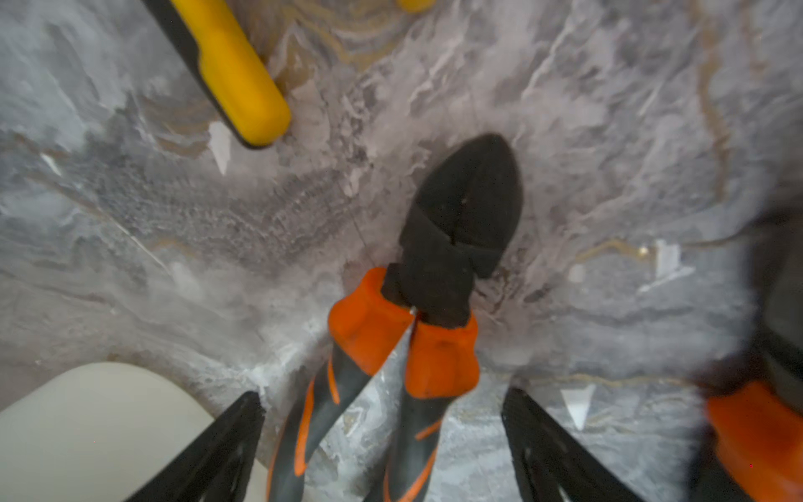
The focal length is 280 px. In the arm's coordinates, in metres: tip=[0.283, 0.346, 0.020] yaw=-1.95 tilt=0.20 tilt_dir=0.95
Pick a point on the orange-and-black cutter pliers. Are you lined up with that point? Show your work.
Orange-and-black cutter pliers: at (461, 222)
Going straight down, the gripper lands at: (392, 387)
Gap right in the image: about 0.018 m
Gap up in the image: about 0.064 m
Image right, in the arm's axes = (cos(yaw), sin(yaw)) = (cos(-1.95), sin(-1.95)) = (-0.370, -0.929)
Image up, in the arm's axes = (-sin(yaw), cos(yaw)) = (0.929, -0.370)
Move = gap right * image right + gap up * image up = 0.018 * (-0.370, -0.929) + 0.064 * (0.929, -0.370) = (0.053, -0.040) m
New position = tip + move = (0.283, 0.346) + (0.053, -0.040) = (0.336, 0.306) m
Length of the move = sqrt(0.053^2 + (-0.040)^2) = 0.066 m
Lined up (within 0.02 m)? 0.066 >= 0.02, so no
